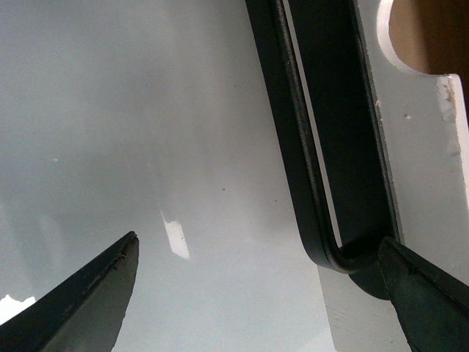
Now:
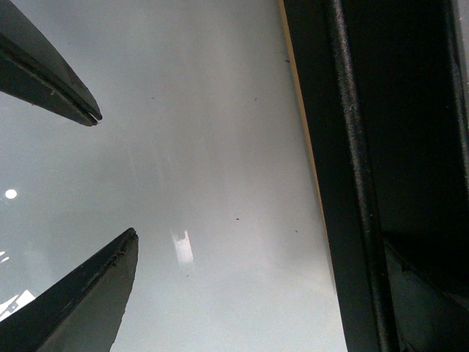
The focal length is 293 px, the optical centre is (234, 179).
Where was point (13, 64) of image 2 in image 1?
moved
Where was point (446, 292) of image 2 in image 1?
on the gripper
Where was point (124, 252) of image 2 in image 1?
on the gripper
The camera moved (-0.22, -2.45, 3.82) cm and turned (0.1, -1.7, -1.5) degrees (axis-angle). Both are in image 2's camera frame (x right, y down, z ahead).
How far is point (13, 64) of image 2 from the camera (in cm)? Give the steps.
Match in image 1: it moved, so can't triangulate
Depth ≈ 7.4 cm
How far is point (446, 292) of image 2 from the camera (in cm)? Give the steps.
Match in image 1: it moves with the camera, so can't triangulate
Depth ≈ 7.0 cm
